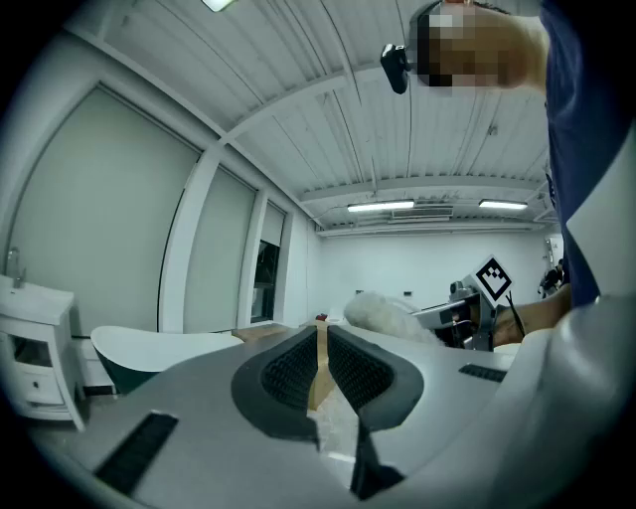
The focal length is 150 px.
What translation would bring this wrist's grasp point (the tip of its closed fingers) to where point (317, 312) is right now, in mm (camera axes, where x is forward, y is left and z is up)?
(3716, 86, -1489)

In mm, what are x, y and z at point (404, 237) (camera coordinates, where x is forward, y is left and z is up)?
(3434, -2102, 438)

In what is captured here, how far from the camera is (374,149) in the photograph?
5.467 feet

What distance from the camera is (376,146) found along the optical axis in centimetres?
162.0

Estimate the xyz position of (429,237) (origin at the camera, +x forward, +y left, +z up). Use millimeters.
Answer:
(3193, -2679, 431)

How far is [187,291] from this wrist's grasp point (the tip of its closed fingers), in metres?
1.88

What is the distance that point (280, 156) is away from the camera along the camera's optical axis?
1.89 meters

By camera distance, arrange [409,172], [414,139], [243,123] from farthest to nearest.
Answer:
[409,172], [414,139], [243,123]

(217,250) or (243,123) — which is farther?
(217,250)

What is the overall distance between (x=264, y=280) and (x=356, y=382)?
2.88 metres

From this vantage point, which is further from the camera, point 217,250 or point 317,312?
point 317,312

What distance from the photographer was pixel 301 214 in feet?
10.46

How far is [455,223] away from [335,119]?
10.471 feet

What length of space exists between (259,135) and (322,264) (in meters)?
3.21

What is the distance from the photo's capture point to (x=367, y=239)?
3.78m

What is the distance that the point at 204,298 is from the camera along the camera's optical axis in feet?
4.79

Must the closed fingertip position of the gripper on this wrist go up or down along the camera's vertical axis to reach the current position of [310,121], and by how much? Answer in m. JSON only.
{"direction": "up", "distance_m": 1.561}

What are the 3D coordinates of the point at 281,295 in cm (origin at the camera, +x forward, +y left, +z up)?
(263.9, 70.7, -75.3)

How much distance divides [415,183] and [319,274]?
3025 millimetres

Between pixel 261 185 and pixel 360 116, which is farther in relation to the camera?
pixel 261 185

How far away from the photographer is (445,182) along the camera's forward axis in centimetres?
178.2

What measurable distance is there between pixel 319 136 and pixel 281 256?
2.08 metres

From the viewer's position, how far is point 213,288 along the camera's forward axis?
157.9 cm

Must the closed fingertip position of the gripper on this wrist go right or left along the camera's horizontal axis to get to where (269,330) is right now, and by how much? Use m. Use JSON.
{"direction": "left", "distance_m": 0.643}

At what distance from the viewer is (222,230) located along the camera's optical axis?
66.91 inches

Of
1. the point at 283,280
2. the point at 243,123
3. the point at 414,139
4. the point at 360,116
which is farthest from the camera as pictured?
the point at 283,280

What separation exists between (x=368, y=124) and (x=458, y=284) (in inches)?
75.27
